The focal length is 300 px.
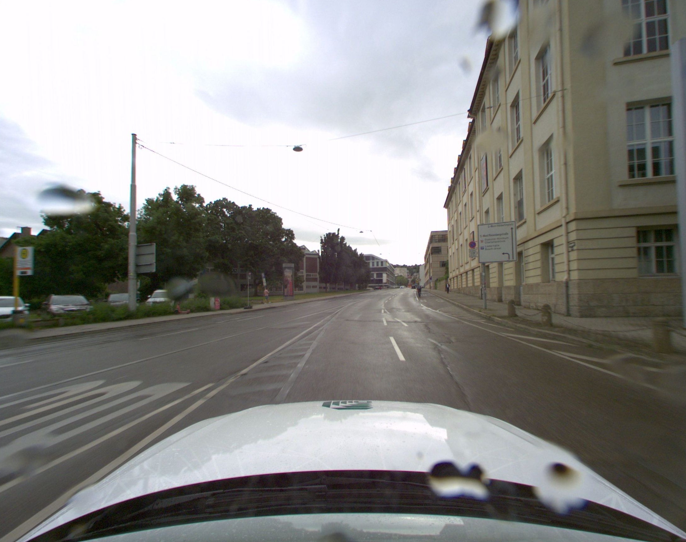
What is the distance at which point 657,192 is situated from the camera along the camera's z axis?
11601mm

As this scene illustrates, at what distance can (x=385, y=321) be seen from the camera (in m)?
13.3

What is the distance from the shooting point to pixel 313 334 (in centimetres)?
982

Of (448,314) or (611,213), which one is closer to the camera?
(611,213)

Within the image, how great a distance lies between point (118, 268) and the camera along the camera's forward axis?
97.0ft

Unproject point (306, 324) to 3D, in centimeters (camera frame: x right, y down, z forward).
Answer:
(-159, 230, 1302)

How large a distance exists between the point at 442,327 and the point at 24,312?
16602 mm

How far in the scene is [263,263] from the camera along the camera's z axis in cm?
5233

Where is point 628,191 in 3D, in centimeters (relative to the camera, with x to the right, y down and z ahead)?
(1094, -298, 1182)

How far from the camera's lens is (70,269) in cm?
2769

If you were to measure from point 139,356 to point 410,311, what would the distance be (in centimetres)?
1428

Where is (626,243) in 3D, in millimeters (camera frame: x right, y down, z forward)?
(10758, -1020, 11589)

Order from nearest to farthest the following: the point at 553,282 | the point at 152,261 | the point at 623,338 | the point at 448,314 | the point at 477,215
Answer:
the point at 623,338, the point at 553,282, the point at 448,314, the point at 152,261, the point at 477,215

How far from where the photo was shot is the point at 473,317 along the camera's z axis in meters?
14.1

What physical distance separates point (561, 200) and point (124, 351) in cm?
1731

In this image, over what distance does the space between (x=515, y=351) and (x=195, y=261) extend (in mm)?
32783

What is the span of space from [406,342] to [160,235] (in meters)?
28.2

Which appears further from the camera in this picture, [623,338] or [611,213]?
[611,213]

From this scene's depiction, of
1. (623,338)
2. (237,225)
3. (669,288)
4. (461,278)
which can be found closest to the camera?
(623,338)

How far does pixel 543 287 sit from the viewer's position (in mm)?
14893

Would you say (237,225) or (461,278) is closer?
(461,278)

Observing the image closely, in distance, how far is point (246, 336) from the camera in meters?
10.2

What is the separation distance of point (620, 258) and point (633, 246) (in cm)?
61
